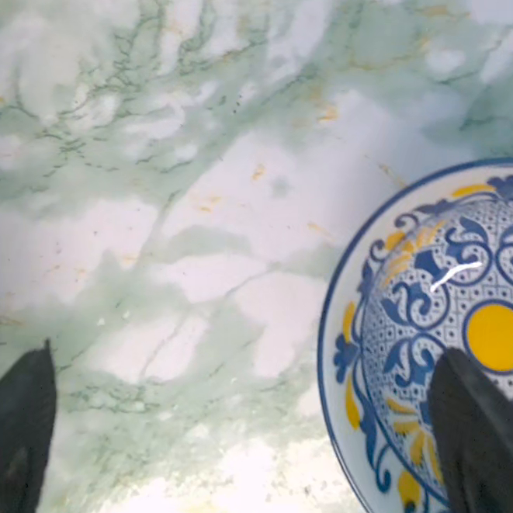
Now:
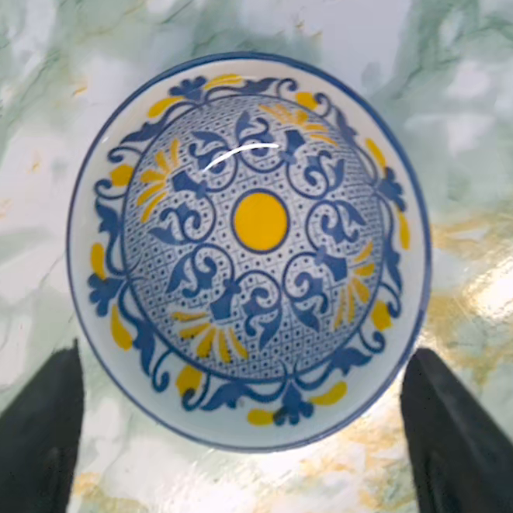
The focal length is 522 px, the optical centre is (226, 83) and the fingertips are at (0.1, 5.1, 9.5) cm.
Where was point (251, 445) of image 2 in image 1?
out of view
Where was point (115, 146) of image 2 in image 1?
[406, 212]
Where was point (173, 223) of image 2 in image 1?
[401, 299]
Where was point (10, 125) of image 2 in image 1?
[242, 123]
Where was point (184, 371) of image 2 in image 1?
[403, 476]
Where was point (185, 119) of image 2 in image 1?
[471, 205]
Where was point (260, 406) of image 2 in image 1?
out of view
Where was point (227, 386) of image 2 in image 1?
out of view
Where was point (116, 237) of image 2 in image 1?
[363, 300]
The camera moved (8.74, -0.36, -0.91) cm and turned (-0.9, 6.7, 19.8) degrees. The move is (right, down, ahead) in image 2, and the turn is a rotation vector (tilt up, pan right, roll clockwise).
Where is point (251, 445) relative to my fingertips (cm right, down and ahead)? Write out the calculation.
Same point in image 1: out of view, so can't triangulate
Depth ≈ 16.6 cm
Right of the camera ≈ 0.8 cm
Down from the camera ≈ 10.8 cm
From the fingertips = (right, down, depth) - fingertips = (0.8, 10.8, 16.6) - (0.1, 5.1, 9.5) = (0.7, 5.7, 7.1) cm
Would closing now pinch that exact spot? no
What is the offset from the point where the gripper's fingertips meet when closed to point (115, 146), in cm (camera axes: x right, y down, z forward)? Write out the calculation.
Same point in image 1: (406, 212)
Lens distortion: small
Corrected for the turn = (406, 212) rotated by (0.9, -6.7, -19.8) degrees = (371, 143)
Disparity in x = 371 - 115 = 256 px
Pixels from centre = 371 - 226 = 145 px
Depth = (focal length · move right - pixels from centre · move ahead) / disparity = (522 · 8.74 - 145 · (-0.91)) / 256 = (4562.28 - (-131.95)) / 256 = 4694.23 / 256 = 18.3 cm
Right of the camera = (x - centre x) · depth / focal length = (115 - 226) · 18.3 / 522 = -3.9 cm
Down from the camera = (y - centre y) · depth / focal length = (146 - 83) · 18.3 / 522 = 2.2 cm
From the fingertips = (right, down, depth) - fingertips = (-3.9, 2.2, 18.3) - (0.1, 5.1, 9.5) = (-4.0, -2.9, 8.8) cm
Would closing now pinch that exact spot? no
